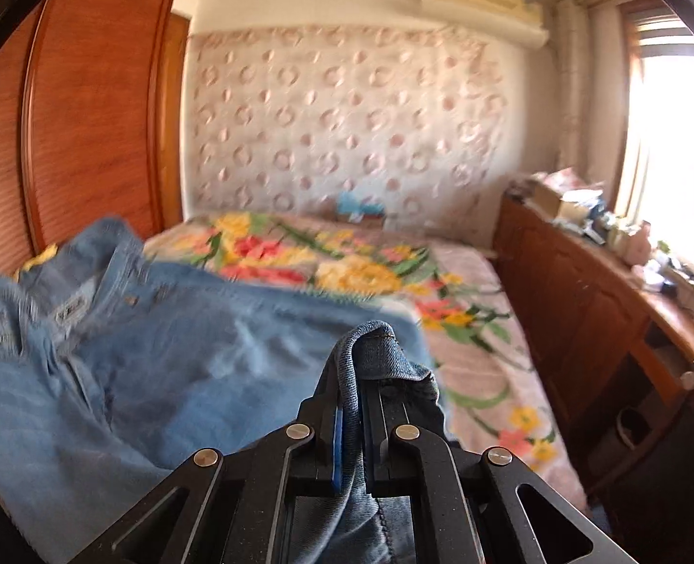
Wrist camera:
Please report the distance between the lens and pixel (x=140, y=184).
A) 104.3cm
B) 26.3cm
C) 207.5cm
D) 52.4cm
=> A
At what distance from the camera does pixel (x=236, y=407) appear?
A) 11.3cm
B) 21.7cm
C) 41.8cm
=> B
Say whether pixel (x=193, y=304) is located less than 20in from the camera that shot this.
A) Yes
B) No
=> A
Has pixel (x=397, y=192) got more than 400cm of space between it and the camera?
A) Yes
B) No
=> B
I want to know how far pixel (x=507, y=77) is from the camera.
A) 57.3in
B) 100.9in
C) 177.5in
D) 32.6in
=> A
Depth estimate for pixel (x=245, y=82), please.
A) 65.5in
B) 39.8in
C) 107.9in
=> A
